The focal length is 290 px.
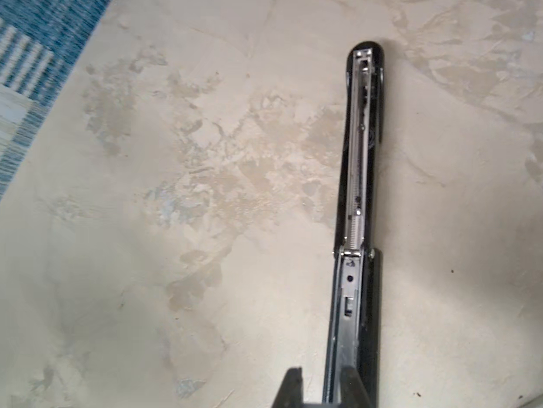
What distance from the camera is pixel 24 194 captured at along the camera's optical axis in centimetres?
41.4

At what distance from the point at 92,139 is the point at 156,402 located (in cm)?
27.5

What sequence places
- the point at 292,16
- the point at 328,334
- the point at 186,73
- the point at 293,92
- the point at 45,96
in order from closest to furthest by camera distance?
the point at 328,334
the point at 293,92
the point at 292,16
the point at 186,73
the point at 45,96

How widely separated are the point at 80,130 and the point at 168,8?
0.557ft

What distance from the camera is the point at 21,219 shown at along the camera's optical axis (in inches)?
15.86

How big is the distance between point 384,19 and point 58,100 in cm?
41.0

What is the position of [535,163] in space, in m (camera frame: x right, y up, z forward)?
(0.167, 0.024, 0.161)

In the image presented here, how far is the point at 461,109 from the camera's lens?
191 mm

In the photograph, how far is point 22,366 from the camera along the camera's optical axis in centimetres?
33.6

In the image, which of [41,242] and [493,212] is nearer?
[493,212]

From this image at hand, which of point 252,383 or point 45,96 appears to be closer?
point 252,383

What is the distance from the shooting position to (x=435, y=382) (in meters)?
0.159

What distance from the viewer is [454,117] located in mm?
192

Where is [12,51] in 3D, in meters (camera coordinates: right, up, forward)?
(-0.325, 0.182, 0.453)

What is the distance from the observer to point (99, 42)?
0.425 meters

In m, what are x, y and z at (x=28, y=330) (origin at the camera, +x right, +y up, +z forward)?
(-0.247, -0.125, 0.346)

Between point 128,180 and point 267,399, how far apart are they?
0.242 meters

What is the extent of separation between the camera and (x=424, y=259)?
17.9 cm

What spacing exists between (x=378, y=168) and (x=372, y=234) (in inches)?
2.02

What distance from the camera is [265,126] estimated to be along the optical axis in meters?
0.268

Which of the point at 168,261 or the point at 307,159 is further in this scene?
the point at 168,261

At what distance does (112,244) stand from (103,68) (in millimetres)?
214

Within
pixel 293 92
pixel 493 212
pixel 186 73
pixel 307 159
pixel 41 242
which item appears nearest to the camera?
pixel 493 212
